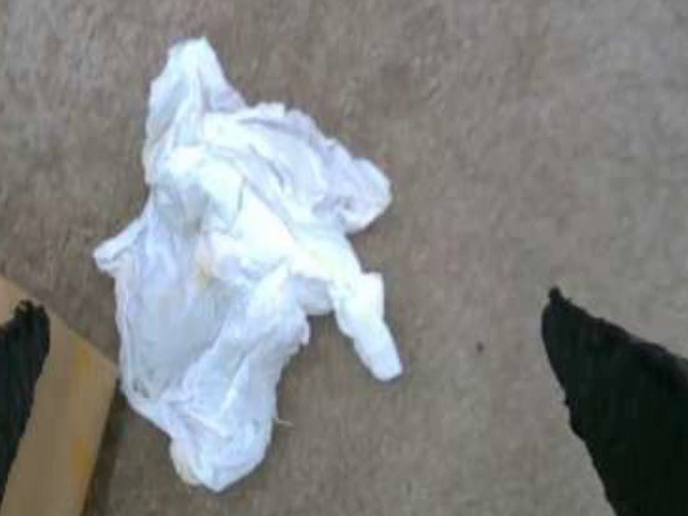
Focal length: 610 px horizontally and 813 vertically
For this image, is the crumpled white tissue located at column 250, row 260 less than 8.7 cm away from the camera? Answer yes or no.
no
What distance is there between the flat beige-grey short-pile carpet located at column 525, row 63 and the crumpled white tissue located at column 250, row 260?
9.9 cm or so.
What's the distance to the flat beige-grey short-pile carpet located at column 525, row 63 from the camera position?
Roughly 20.6 cm.
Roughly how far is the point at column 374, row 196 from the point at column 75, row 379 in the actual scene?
Around 11.1 cm.
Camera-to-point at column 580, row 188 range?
That's 19.8 cm.
